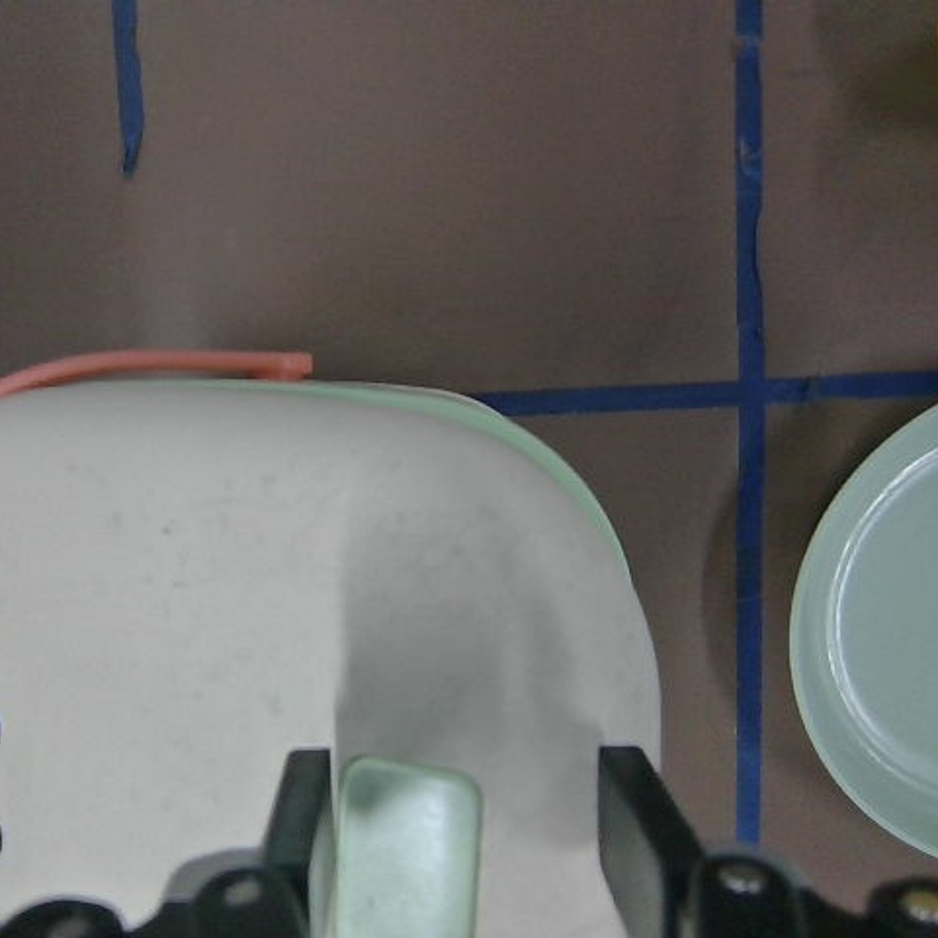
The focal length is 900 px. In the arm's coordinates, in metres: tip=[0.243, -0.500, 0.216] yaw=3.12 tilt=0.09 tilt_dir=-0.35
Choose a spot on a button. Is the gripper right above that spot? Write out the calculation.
Button: pixel (405, 851)
Going straight down, the gripper lands at: (466, 786)
Gap right in the image ≈ -0.011 m
Gap up in the image ≈ -0.009 m
Image right, in the arm's axes = (cos(yaw), sin(yaw)) = (cos(3.12), sin(3.12)) = (-1.000, 0.022)
Image up, in the arm's axes = (-sin(yaw), cos(yaw)) = (-0.022, -1.000)
Move = gap right * image right + gap up * image up = -0.011 * (-1.000, 0.022) + (-0.009) * (-0.022, -1.000) = (0.011, 0.009) m
New position = tip + move = (0.243, -0.500) + (0.011, 0.009) = (0.254, -0.491) m
Distance to move = sqrt(0.011^2 + 0.009^2) = 0.014 m
Lined up (within 0.02 m)? 0.014 < 0.02, so yes
